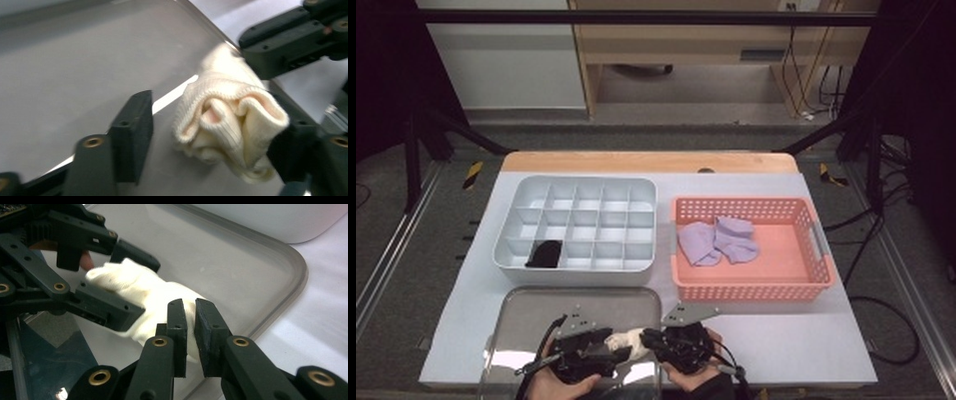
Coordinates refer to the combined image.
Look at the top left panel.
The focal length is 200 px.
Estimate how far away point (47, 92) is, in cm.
10.6
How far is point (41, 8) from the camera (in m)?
0.128
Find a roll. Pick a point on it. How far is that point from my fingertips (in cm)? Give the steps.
Where the fingertips would meet: at (199, 107), depth ~ 11.4 cm
Roll: at (226, 117), depth ~ 7.2 cm
Ahead = object depth - fingertip depth = 7.2 - 11.4 = -4.2 cm
Right of the fingertips ~ 0.6 cm
Down from the fingertips ~ 0.1 cm
Total distance = sqrt(ahead**2 + right**2 + down**2) = sqrt((-4.2)**2 + 0.6**2 + 0.1**2) = 4.2 cm
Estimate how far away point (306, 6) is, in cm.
11.6
